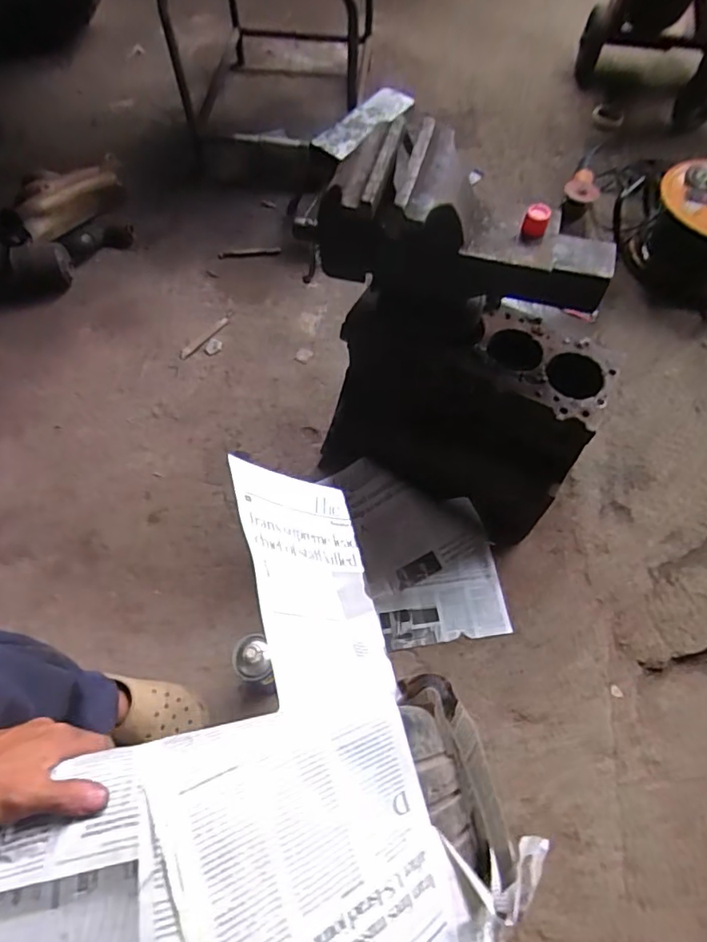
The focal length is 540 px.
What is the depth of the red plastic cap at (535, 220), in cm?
75.2
